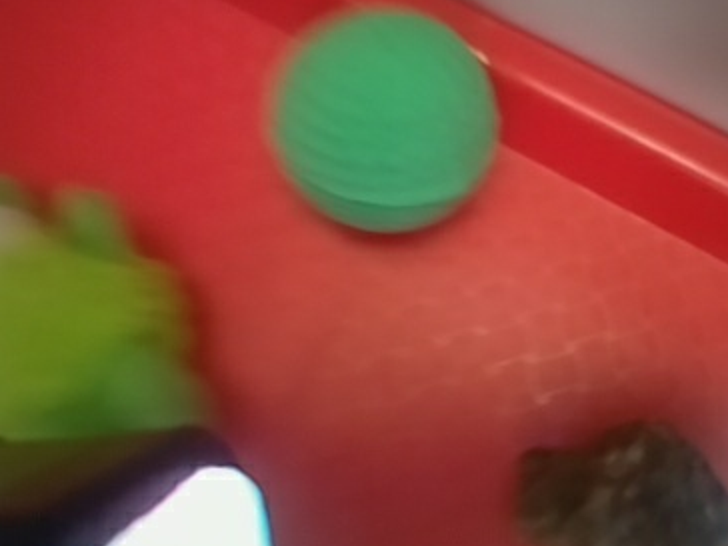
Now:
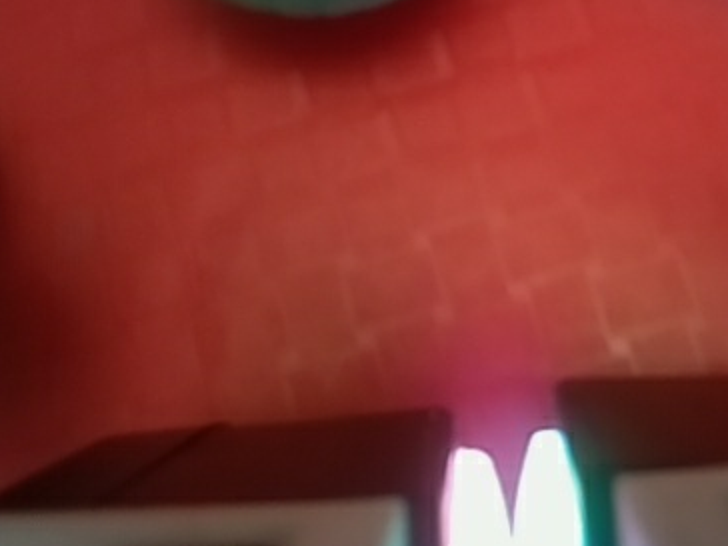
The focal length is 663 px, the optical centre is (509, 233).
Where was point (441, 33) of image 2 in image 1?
[456, 228]
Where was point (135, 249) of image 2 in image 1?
[293, 346]
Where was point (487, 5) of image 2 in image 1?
[480, 212]
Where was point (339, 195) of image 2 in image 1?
[402, 317]
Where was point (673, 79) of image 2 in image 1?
[580, 252]
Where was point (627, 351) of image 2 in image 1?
[554, 399]
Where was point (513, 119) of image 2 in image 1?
[494, 275]
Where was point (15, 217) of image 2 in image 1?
[224, 329]
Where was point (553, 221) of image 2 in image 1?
[515, 330]
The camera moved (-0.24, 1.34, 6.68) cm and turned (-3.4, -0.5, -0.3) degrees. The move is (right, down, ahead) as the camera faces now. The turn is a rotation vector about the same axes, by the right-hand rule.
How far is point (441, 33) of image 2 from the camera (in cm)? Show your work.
In image 1: (456, 228)
Lens distortion: small
Without the rotation = (456, 228) rotated by (3.4, 0.5, 0.3) degrees = (462, 188)
Disparity in y = 188 - 33 = 155 px
Pixels from centre = 188 - 233 = -45 px
Depth = (focal length * move down - pixels from centre * move ahead) / disparity = (663 * 1.34 - (-45) * 6.68) / 155 = (888.42 - (-300.6)) / 155 = 1189.02 / 155 = 7.7 cm
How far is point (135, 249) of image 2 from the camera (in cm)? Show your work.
In image 1: (293, 346)
Lens distortion: too large to triangulate
Depth ~ 7.2 cm
